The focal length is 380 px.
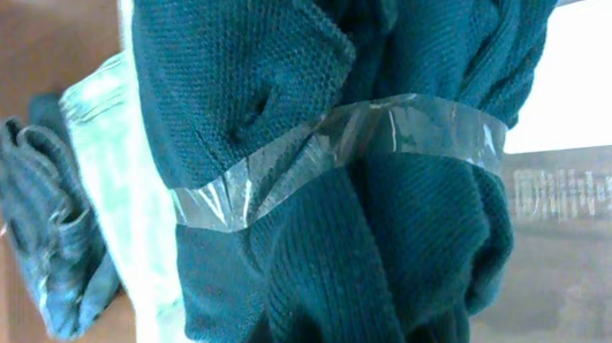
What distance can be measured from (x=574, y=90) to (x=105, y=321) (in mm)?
514

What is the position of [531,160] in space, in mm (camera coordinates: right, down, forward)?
(121, -6, 195)

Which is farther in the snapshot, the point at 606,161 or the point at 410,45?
the point at 606,161

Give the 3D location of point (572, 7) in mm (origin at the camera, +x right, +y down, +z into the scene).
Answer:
(135, -83, 182)

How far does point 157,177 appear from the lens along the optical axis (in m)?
0.344

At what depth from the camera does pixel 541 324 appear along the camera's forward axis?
19.6 centimetres

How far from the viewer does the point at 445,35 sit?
0.089m

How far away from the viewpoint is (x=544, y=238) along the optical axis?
194 mm

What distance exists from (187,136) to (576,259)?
19.9 cm

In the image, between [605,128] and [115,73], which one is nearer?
[605,128]

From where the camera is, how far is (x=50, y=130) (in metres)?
0.435

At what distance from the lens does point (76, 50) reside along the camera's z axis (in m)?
0.499

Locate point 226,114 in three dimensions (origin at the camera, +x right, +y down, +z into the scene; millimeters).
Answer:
(-18, -13, 86)

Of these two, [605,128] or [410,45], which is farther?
[605,128]

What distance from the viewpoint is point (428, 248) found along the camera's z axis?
0.243 feet

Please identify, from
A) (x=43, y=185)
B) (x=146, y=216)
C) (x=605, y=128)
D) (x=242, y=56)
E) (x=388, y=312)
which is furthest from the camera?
(x=43, y=185)

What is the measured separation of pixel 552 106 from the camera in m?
0.189

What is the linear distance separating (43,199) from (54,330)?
0.159 m

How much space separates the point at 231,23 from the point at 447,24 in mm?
52

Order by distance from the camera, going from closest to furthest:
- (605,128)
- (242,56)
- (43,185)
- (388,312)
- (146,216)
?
1. (388,312)
2. (242,56)
3. (605,128)
4. (146,216)
5. (43,185)

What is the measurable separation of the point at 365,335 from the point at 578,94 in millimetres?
186

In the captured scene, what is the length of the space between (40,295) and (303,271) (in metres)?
0.483

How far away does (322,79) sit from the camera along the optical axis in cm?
8.1
